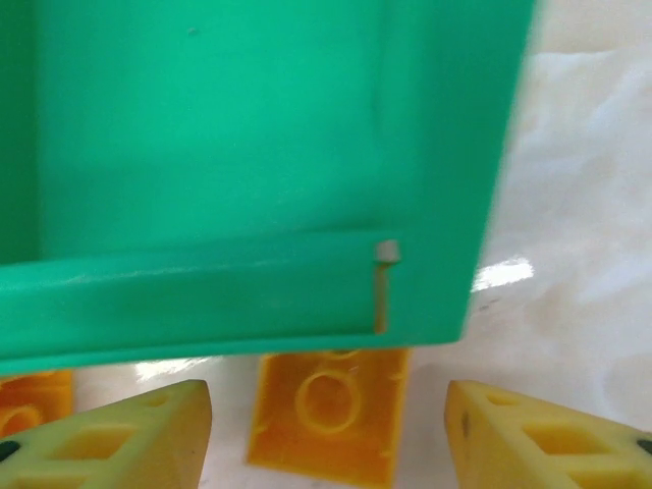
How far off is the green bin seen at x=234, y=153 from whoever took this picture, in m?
0.112 meters
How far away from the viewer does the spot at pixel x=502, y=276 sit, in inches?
4.1 inches
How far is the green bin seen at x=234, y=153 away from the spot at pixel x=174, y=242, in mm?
30 millimeters
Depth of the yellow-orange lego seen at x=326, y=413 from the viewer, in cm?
8.8 centimeters
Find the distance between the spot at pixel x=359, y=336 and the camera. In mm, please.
76 millimeters
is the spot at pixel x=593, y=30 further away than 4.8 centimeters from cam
yes
